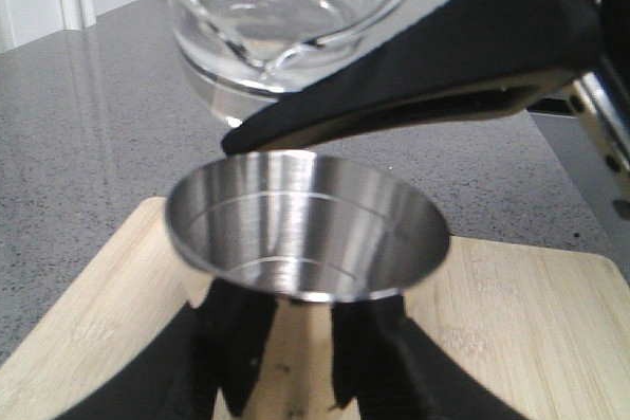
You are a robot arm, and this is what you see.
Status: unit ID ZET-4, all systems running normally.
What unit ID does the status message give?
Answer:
The unit ID is ZET-4.
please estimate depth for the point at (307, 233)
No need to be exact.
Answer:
0.11 meters
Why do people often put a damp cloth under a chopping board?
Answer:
A damp cloth helps stop the board from sliding around while they cut.
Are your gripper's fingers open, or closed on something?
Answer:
Closed on a metal cup.
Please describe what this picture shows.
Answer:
Black gripper fingers hold a shiny metal cup above a light wooden board on a speckled grey counter, with a clear glass container and another black gripper-like part behind it.
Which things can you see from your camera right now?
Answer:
I can see a shiny metal cup, a clear glass container, a light wooden board, a speckled grey countertop and some black gripper parts.
